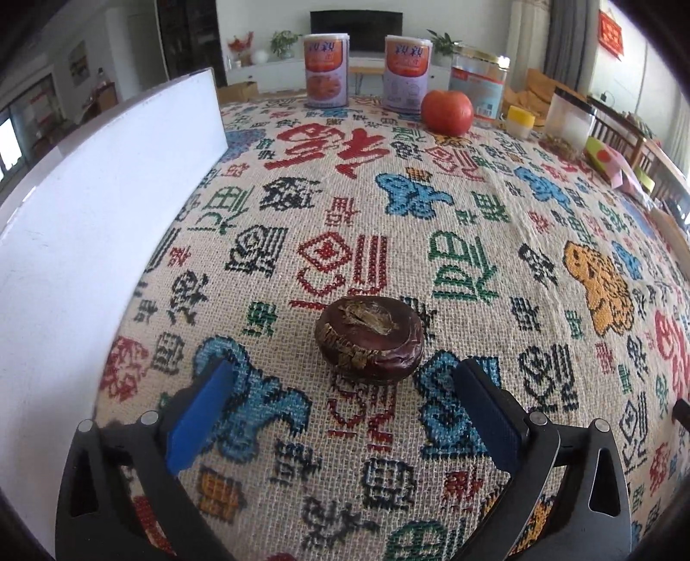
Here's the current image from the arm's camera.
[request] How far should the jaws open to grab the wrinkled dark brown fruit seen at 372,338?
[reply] 4.2 centimetres
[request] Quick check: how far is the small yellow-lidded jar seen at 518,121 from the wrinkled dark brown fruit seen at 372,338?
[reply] 42.3 centimetres
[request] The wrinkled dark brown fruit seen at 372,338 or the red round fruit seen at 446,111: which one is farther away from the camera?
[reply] the red round fruit
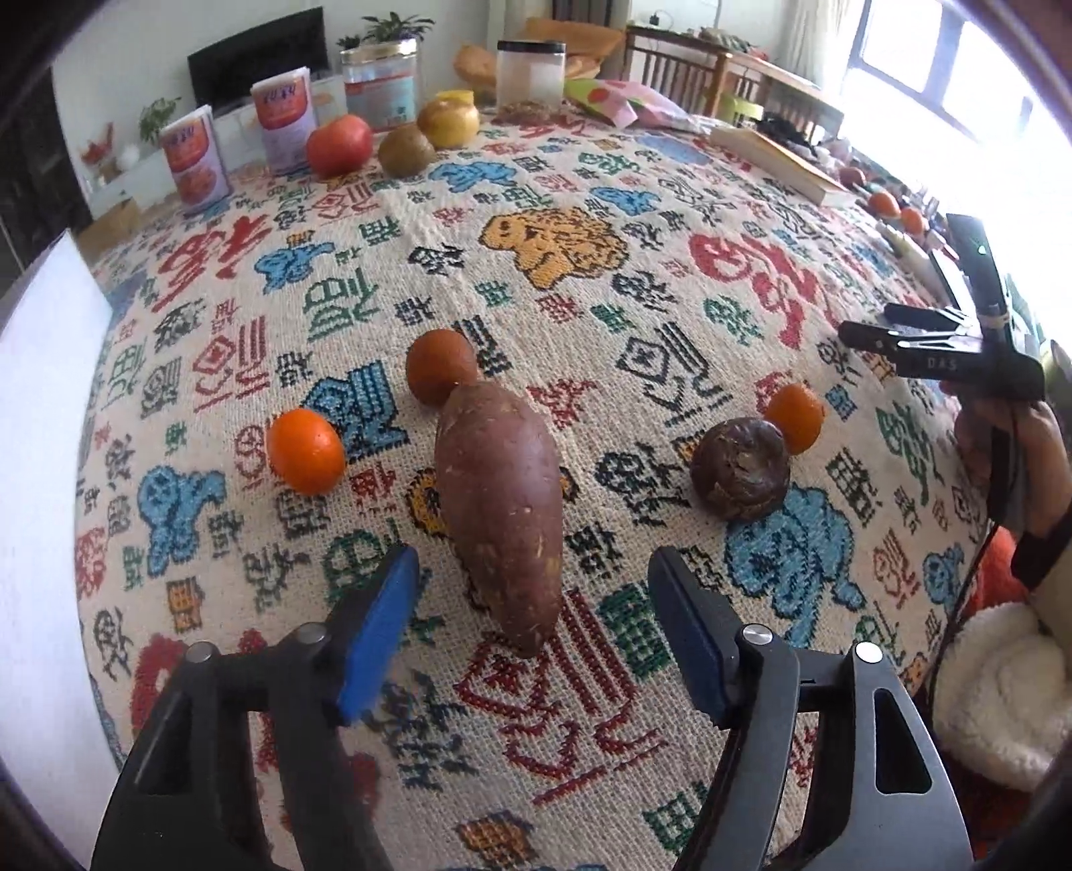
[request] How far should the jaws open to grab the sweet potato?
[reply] 3.4 centimetres
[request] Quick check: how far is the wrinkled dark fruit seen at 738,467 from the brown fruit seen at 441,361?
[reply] 11.7 centimetres
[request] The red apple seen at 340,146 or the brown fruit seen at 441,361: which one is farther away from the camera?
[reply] the red apple
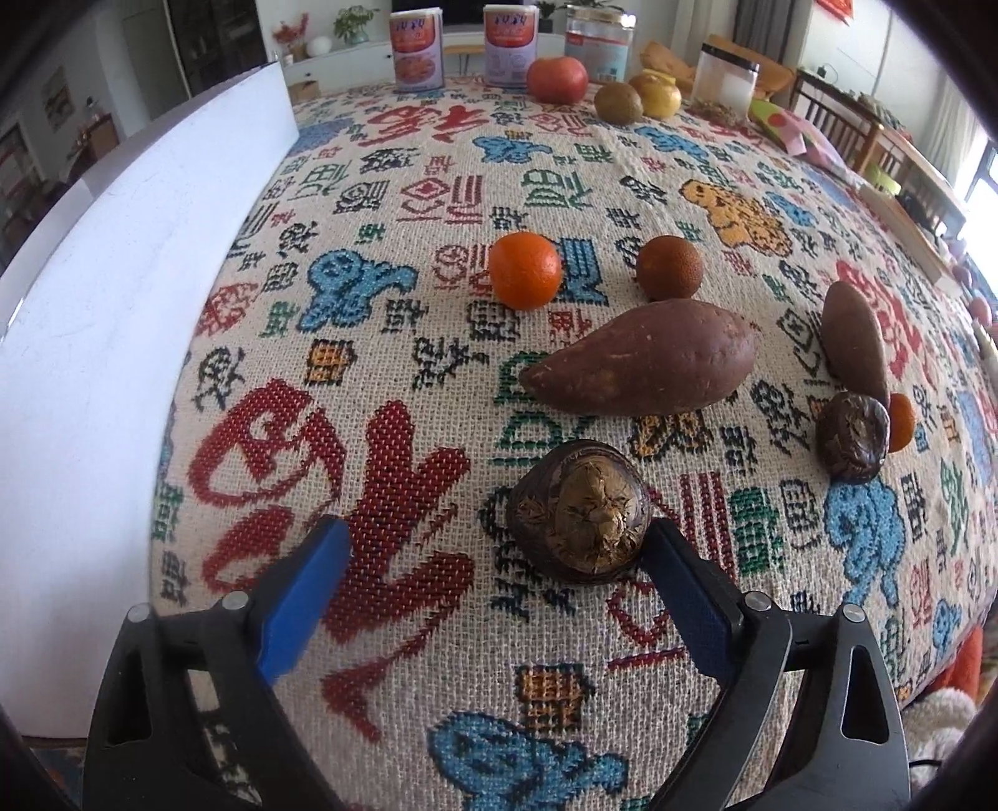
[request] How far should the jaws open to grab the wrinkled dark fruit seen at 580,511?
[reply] 4.0 centimetres
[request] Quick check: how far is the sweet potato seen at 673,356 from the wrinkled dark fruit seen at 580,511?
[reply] 5.8 centimetres
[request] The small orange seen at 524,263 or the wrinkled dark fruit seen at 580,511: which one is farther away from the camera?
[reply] the small orange
